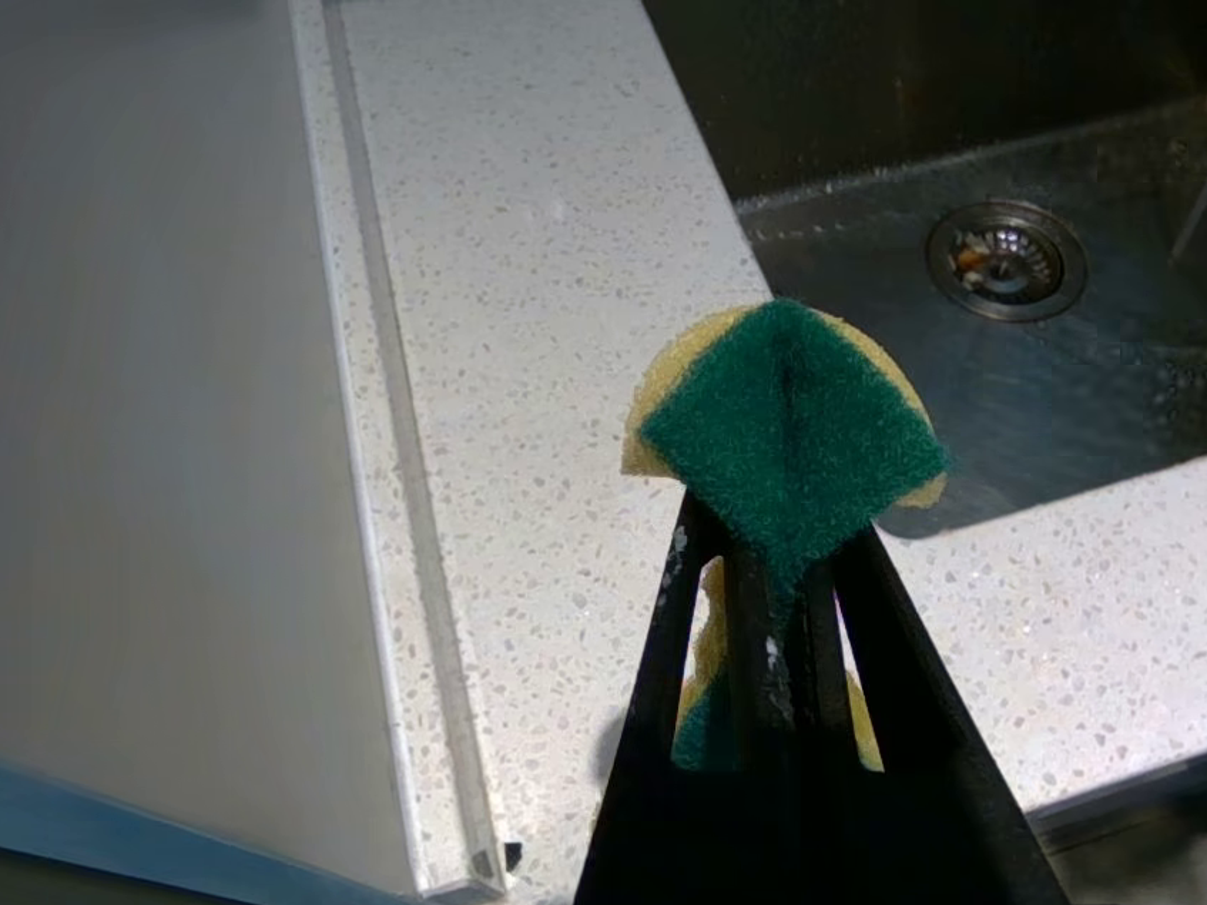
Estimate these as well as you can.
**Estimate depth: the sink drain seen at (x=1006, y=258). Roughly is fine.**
70 centimeters.

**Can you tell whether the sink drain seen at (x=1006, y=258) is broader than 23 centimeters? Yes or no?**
No.

